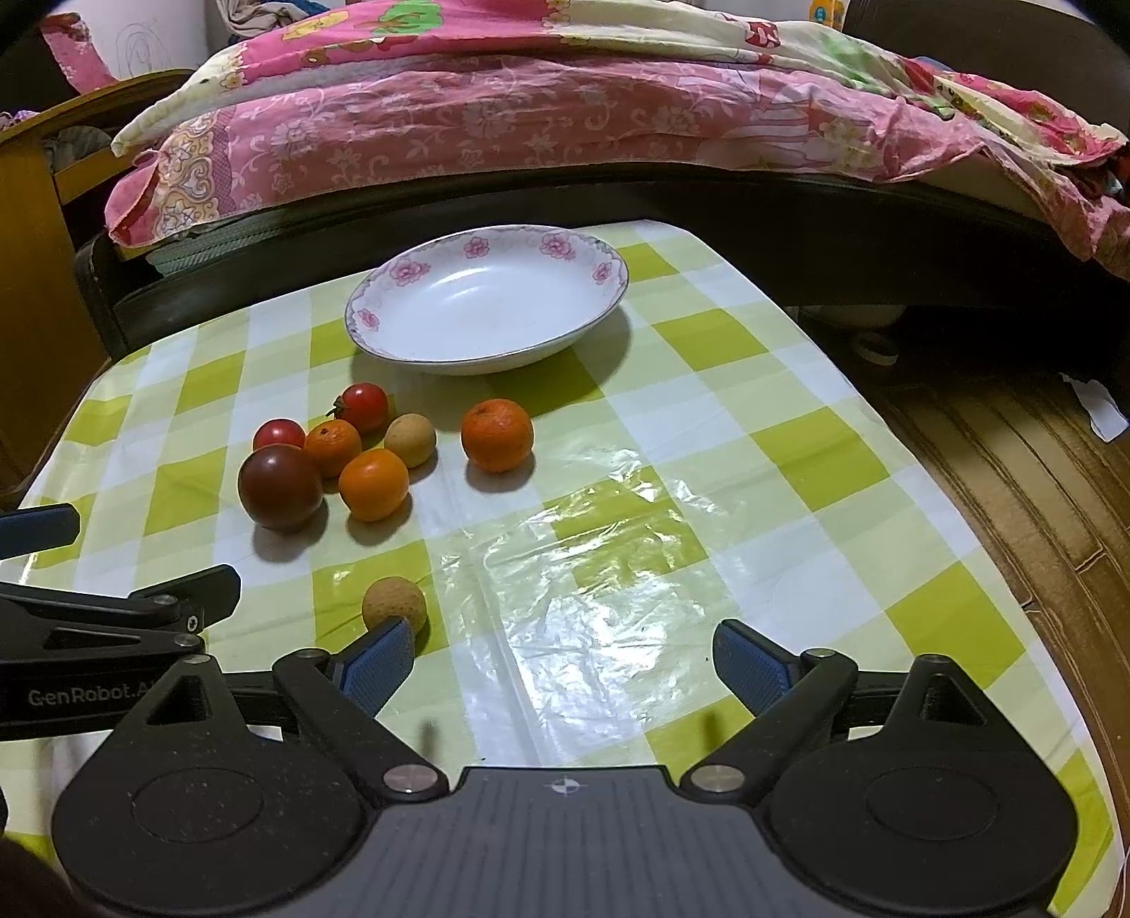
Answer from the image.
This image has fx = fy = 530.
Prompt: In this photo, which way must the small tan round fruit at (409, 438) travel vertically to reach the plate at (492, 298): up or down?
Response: up

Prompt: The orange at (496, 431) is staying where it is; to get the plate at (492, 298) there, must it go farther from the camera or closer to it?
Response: closer

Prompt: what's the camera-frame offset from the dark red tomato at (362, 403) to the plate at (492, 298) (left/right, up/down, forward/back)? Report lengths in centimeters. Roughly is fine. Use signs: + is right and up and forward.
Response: 6, 9, 9

